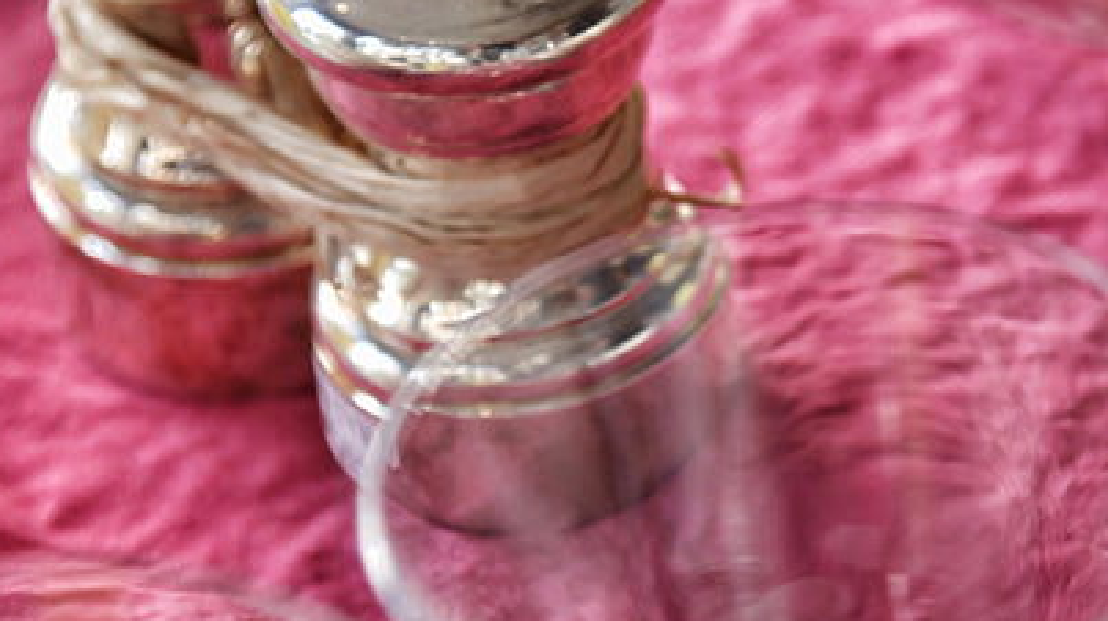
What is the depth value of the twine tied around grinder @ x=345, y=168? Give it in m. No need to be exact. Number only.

0.64

